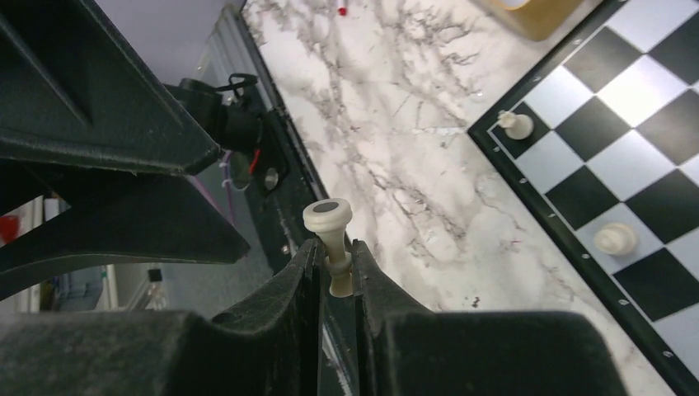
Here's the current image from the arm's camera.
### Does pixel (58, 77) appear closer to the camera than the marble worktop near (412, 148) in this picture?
Yes

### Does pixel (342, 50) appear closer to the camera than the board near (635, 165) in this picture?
No

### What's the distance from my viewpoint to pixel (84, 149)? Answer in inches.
About 3.9 in.

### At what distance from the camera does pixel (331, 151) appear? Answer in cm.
Close to 42.6 cm.

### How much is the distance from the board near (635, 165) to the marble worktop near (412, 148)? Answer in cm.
It's about 17.6 cm.

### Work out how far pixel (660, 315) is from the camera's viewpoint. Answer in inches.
Roughly 7.8 in from the viewpoint.

